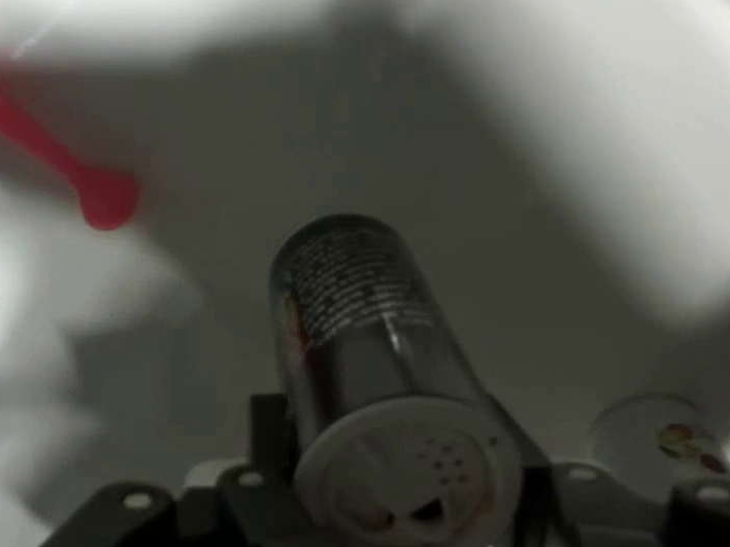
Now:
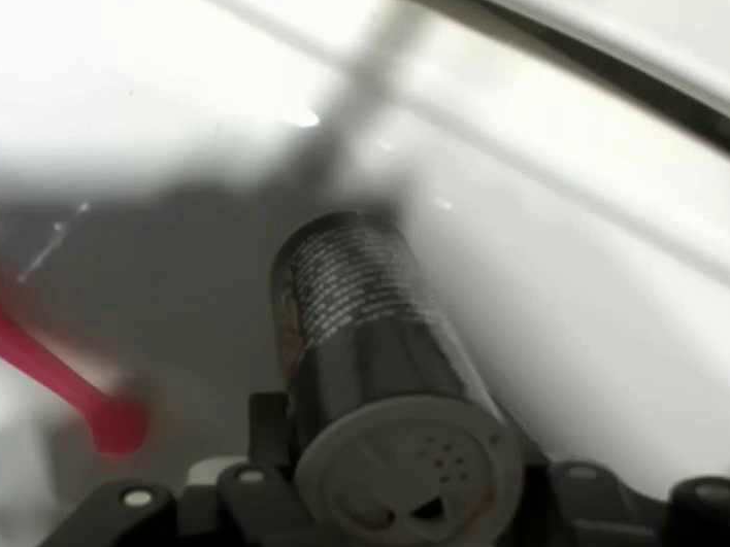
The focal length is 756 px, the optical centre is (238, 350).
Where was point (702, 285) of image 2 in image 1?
out of view
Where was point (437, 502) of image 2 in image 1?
moved
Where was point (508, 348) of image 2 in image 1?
[520, 108]
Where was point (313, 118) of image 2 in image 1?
out of view
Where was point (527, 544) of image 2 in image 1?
on the gripper
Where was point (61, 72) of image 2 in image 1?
out of view
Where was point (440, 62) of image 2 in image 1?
out of view
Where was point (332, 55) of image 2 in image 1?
out of view
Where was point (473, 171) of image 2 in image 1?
out of view
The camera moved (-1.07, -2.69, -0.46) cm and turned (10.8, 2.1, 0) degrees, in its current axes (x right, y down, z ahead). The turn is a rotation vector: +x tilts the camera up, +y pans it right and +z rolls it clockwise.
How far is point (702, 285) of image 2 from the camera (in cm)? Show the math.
Match in image 1: out of view, so can't triangulate
Estimated depth: about 22.4 cm
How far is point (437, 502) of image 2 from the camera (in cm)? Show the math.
Match in image 1: it moved, so can't triangulate
Estimated depth: about 13.9 cm
